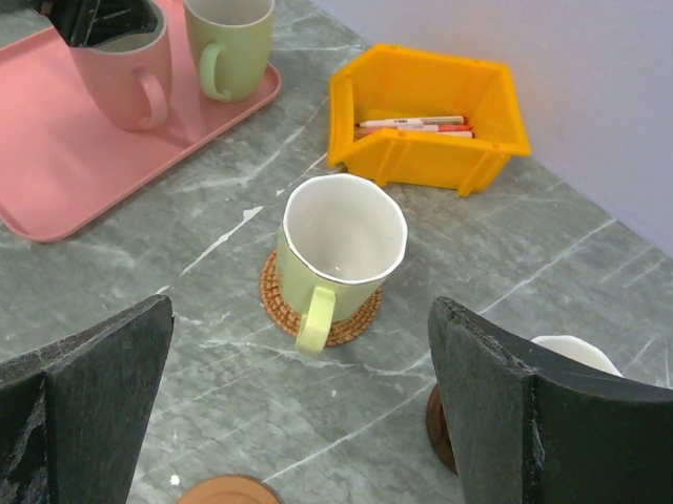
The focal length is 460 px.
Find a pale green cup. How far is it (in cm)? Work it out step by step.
Position in the image: (221, 34)
Opposite edges: (191, 50), (270, 50)
Apparent size = 270 - 191 = 79 px
Physical size ~ 7.3 cm
Depth = focal length * physical size / apparent size = 460 * 7.3 / 79 = 42.5 cm
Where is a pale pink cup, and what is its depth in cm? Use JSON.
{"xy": [124, 67], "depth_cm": 36.6}
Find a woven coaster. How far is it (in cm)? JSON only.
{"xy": [282, 320], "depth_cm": 37.9}
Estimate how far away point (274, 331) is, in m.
0.379
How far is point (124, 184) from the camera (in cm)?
41.8
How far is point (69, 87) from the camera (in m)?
0.461
